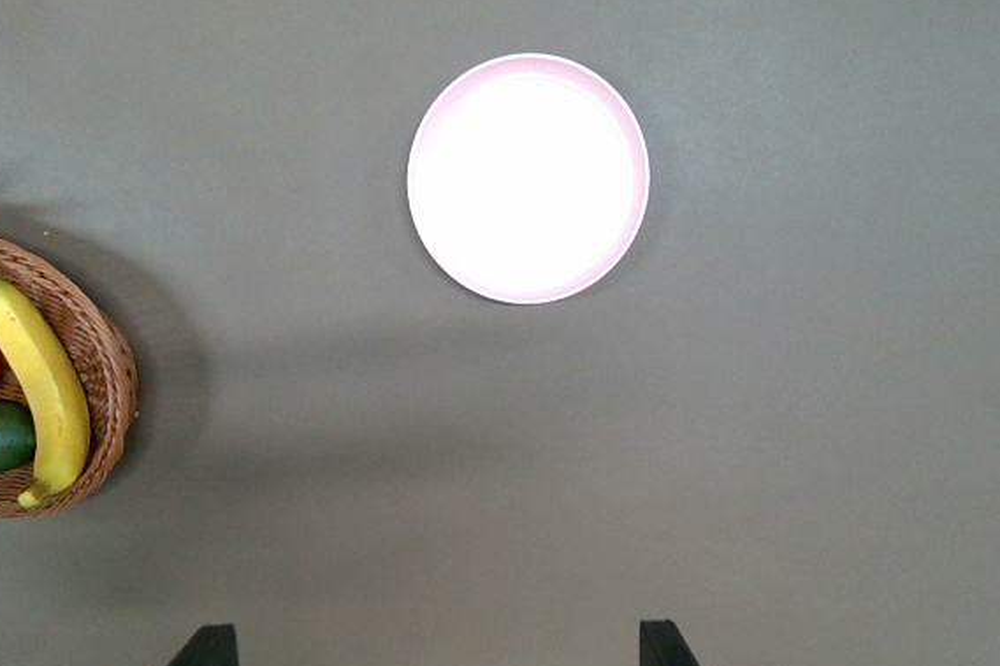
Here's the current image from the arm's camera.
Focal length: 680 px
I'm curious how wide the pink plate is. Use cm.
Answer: around 19.8 cm
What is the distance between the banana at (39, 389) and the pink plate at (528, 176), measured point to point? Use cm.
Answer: around 45.8 cm
